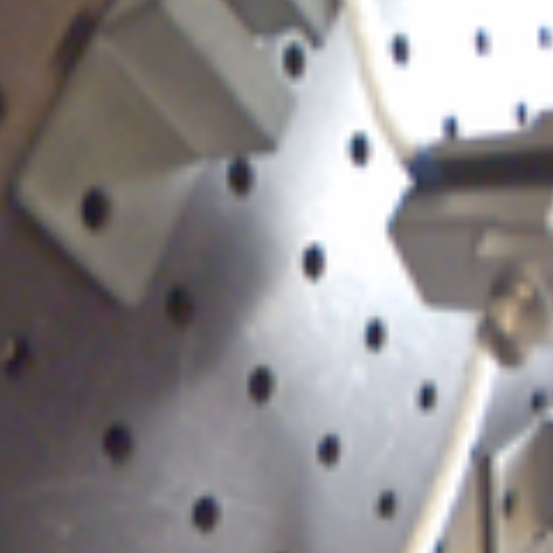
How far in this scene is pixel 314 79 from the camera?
163 mm

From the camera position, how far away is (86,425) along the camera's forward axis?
0.134m

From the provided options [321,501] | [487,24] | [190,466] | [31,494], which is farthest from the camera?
[487,24]

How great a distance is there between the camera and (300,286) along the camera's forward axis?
6.44 inches

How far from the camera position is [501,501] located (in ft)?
0.682

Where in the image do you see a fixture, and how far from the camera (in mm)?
[183,31], 111 mm

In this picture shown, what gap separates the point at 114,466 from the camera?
5.44 inches

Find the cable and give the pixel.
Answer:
(459, 466)

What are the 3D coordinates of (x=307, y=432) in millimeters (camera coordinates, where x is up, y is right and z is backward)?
(-27, 7, -167)

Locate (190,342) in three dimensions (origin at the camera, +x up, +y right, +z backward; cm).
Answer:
(-1.0, -1.7, -14.7)

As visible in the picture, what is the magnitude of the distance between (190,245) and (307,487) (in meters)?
0.053

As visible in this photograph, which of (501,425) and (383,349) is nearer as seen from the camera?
(383,349)

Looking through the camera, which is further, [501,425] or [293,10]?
[501,425]

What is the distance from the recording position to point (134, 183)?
0.441ft

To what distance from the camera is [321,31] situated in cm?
12.9

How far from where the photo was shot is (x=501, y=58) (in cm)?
20.5

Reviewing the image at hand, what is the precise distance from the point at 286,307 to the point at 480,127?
0.077 m

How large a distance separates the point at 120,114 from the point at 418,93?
0.279ft

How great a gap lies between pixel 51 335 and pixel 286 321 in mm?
54
